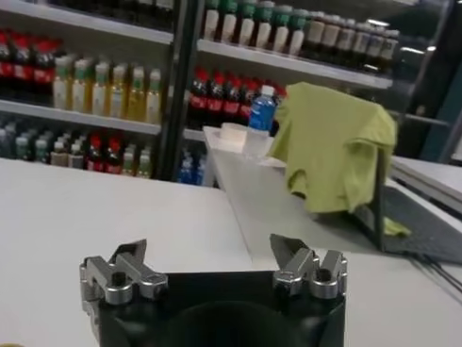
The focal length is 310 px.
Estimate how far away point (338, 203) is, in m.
0.48
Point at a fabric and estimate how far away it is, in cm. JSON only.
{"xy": [337, 126], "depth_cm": 51.4}
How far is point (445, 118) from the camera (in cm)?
221.3
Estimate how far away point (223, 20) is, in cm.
121.9
